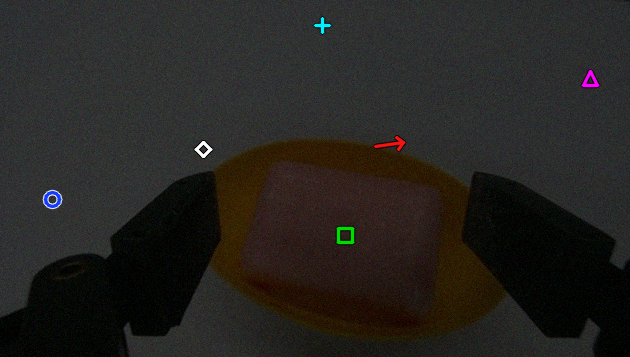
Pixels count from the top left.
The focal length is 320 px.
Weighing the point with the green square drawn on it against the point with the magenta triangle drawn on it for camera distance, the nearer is the point with the green square drawn on it.
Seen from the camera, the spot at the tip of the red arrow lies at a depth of 0.205 m.
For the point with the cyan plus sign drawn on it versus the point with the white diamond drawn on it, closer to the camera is the point with the white diamond drawn on it.
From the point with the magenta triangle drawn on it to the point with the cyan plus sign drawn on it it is 0.190 m.
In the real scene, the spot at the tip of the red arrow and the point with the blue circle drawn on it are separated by 0.235 m, point to point.
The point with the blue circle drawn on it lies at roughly 0.214 m from the camera.
